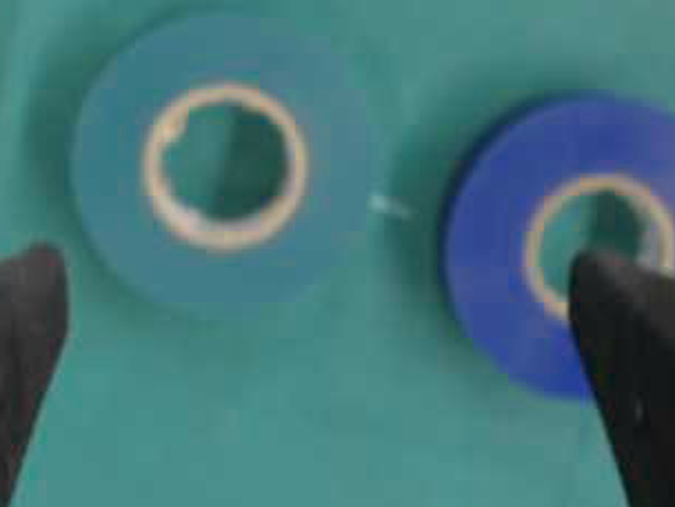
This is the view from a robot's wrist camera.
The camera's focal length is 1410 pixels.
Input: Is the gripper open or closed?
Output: The gripper is open.
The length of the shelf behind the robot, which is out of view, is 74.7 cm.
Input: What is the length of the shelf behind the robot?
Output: 74.7 cm
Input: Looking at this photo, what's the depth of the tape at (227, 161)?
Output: The tape at (227, 161) sits about 347 millimeters away.
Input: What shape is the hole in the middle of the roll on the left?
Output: The hole is round.
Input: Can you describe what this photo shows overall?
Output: Two rolls of tape, one teal and one blue, lie on a green surface. Two dark gripper fingers reach in from the left and right sides, and the right one covers part of the blue roll. The picture is rather blurry.
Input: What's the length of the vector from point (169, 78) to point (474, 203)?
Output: About 79 millimeters apart.
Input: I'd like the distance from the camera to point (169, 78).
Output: It's 327 millimeters away.
